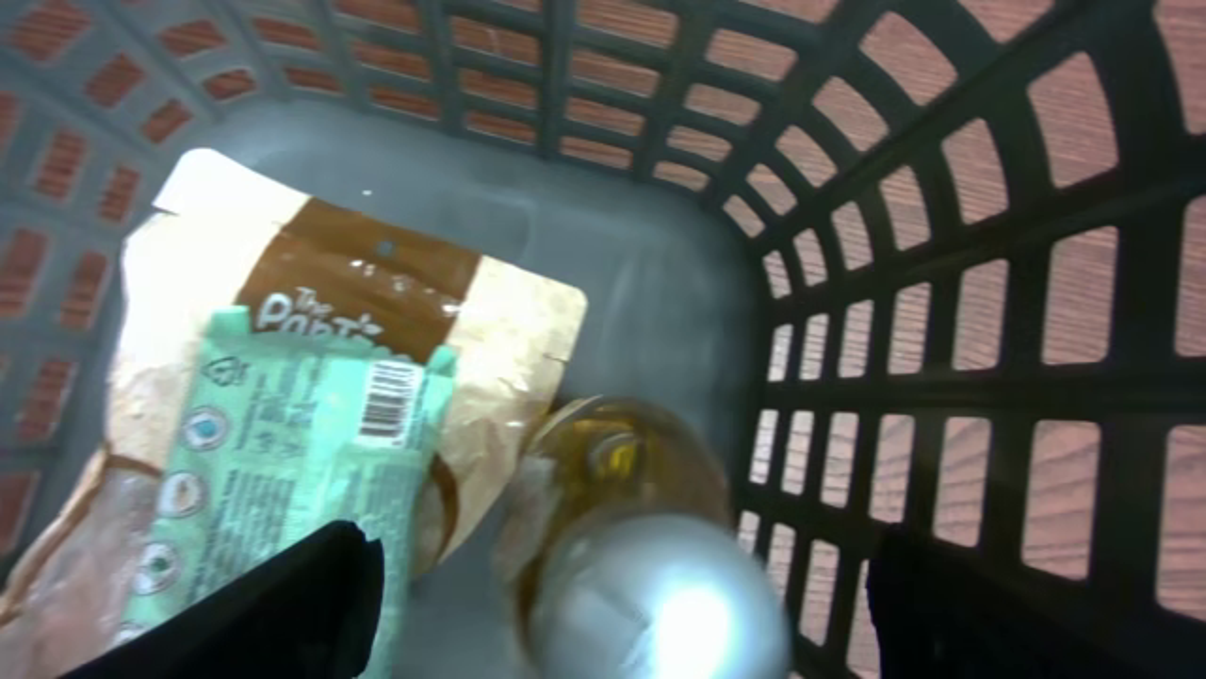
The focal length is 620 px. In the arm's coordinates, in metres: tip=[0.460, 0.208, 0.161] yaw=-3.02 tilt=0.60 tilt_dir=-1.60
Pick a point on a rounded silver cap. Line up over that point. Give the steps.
Rounded silver cap: at (660, 606)
Where the gripper would land: (598, 557)
Error right in the picture ~ 0.005 m
Error up in the picture ~ 0.000 m
Picture right, in the arm's axes = (cos(yaw), sin(yaw)) = (cos(-3.02), sin(-3.02)) = (-0.993, -0.121)
Picture up, in the arm's axes = (-sin(yaw), cos(yaw)) = (0.121, -0.993)
Move = error right * picture right + error up * picture up = 0.005 * (-0.993, -0.121) + 0.000 * (0.121, -0.993) = (-0.005, -0.001) m
Goal = tip + move = (0.460, 0.208) + (-0.005, -0.001) = (0.455, 0.207) m
Length of the move = sqrt((-0.005)**2 + (-0.001)**2) = 0.005 m
Lined up before the move (within 0.02 m)? 0.005 < 0.02, so yes
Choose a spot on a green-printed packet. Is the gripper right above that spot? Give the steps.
Green-printed packet: at (304, 446)
Where the gripper would land: (598, 557)
Error right in the picture ~ -0.080 m
Error up in the picture ~ 0.013 m
Picture right, in the arm's axes = (cos(yaw), sin(yaw)) = (cos(-3.02), sin(-3.02)) = (-0.993, -0.121)
Picture up, in the arm's axes = (-sin(yaw), cos(yaw)) = (0.121, -0.993)
Move = error right * picture right + error up * picture up = -0.080 * (-0.993, -0.121) + 0.013 * (0.121, -0.993) = (0.081, -0.003) m
Goal = tip + move = (0.460, 0.208) + (0.081, -0.003) = (0.541, 0.205) m
Length of the move = sqrt(0.081**2 + (-0.003)**2) = 0.081 m
Lined up (within 0.02 m)? 0.081 >= 0.02, so no
